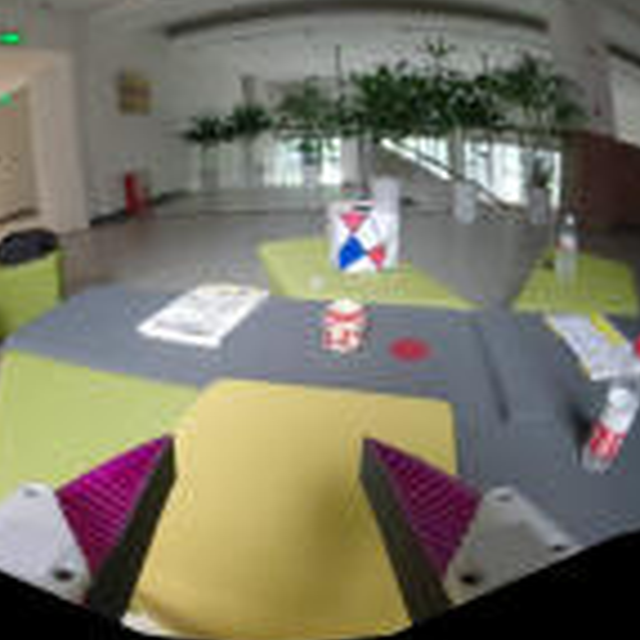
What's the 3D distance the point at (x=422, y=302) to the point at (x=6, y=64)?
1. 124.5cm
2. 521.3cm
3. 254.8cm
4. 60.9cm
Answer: 2.
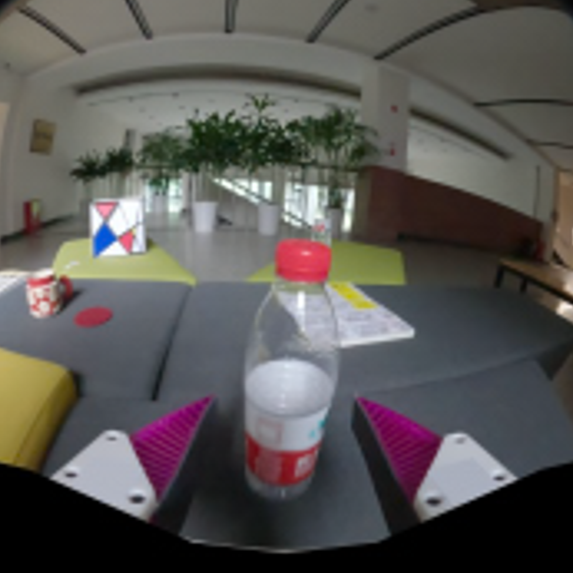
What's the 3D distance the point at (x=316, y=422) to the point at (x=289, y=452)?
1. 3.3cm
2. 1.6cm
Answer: 1.
